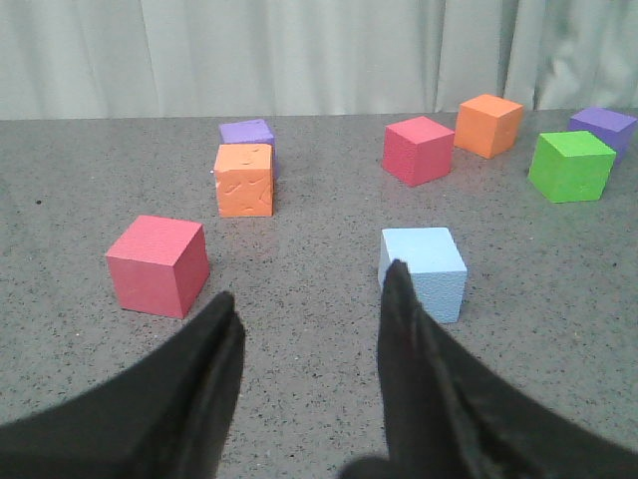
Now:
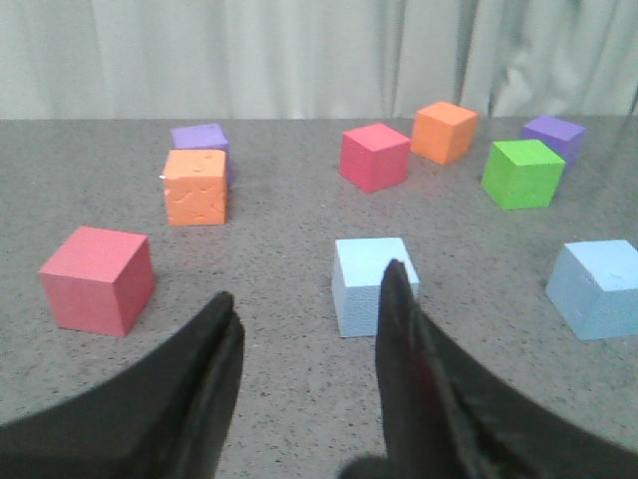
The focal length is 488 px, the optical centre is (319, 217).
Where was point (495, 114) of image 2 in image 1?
[542, 106]
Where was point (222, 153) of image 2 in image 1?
[269, 147]
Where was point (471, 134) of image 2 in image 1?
[516, 126]
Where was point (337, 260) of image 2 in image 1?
[384, 250]
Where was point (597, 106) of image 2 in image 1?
out of view
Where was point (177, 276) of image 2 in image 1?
[229, 265]
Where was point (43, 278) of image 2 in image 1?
[109, 262]
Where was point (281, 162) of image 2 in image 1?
[325, 156]
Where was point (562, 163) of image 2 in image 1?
[613, 154]
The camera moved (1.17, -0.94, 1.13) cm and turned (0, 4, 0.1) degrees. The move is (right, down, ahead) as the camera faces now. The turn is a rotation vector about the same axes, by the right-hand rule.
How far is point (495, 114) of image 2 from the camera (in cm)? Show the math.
Match in image 1: (542, 106)
Lens distortion: small
With the camera's turn undone = (542, 106) rotated by (0, -4, -0.1) degrees = (502, 109)
Disparity in x = 502 - 495 = 7 px, too small to triangulate
Estimated depth ≈ 82.6 cm
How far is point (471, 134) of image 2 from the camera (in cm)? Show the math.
Match in image 1: (516, 126)
Lens distortion: small
With the camera's turn undone = (516, 126) rotated by (0, -4, -0.1) degrees = (477, 128)
Disparity in x = 477 - 471 = 6 px, too small to triangulate
Estimated depth ≈ 67.9 cm
